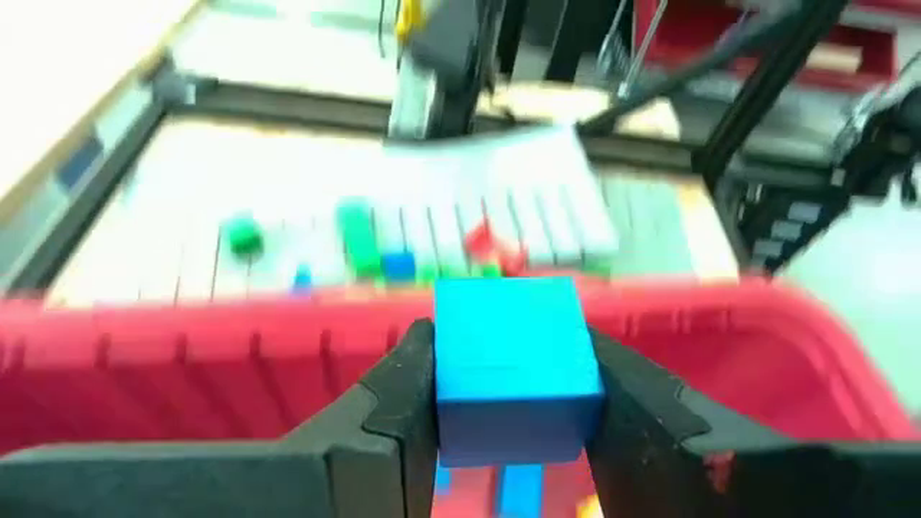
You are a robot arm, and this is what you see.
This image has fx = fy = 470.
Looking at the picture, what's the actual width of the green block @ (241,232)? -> 0.034 meters.
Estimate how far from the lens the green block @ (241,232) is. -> 0.459 meters.
